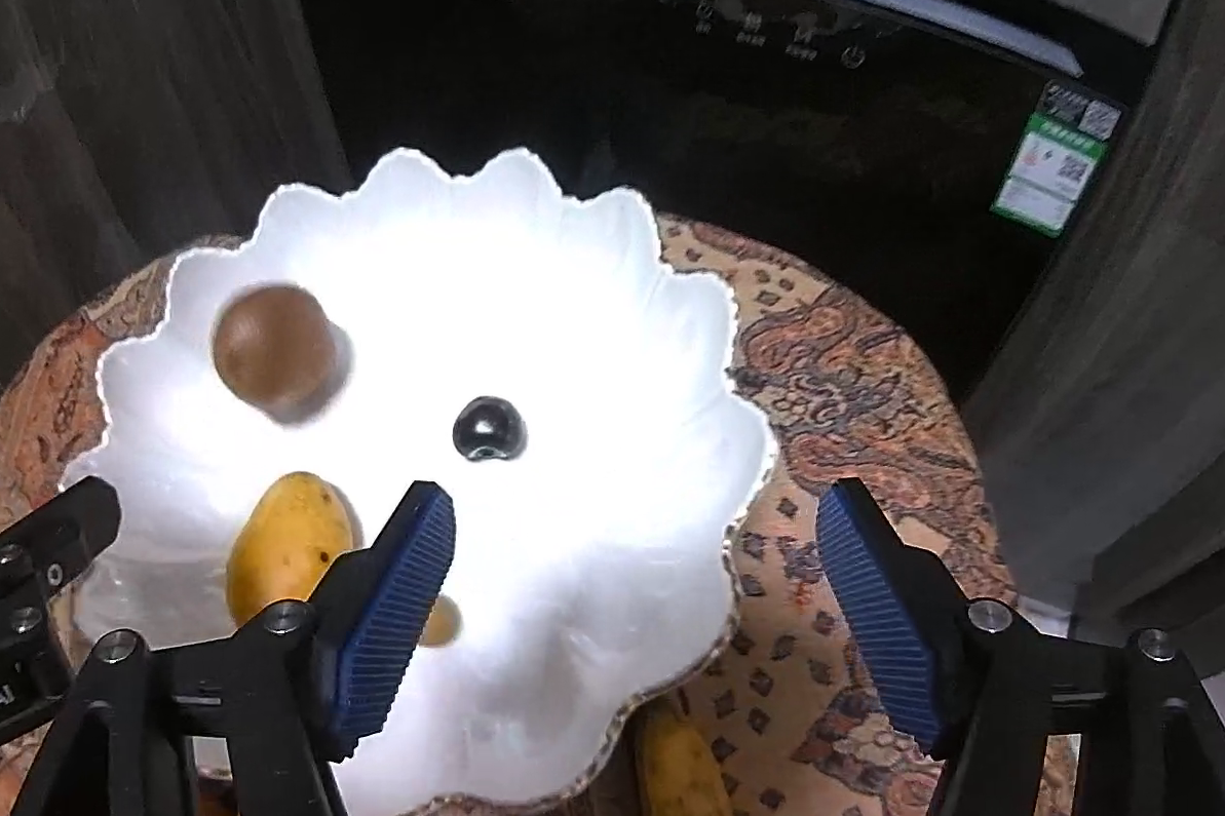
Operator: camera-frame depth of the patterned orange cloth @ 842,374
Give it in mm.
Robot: 295
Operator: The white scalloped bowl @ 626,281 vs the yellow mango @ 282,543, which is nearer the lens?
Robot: yellow mango
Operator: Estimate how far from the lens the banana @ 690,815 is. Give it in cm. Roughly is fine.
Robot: 16
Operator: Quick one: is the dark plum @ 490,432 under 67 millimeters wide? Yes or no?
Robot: Yes.
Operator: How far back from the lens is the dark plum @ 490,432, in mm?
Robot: 248
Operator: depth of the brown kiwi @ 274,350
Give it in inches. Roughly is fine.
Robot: 9
